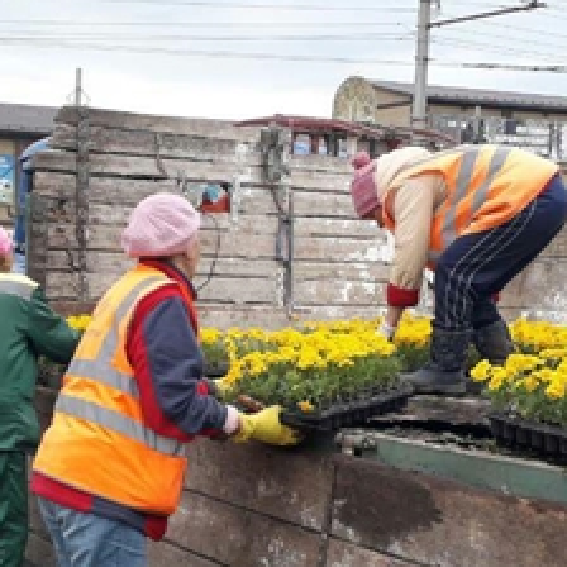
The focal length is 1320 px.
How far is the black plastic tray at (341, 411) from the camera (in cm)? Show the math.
Edges: (280, 421), (414, 394)
True size ≈ 38.7 cm
Size in the image = √((414 − 280)² + (421 − 394)²) = 137 px
Depth = focal length × true size ÷ size in the image = 1320 × 38.7 ÷ 137 = 372.9 cm
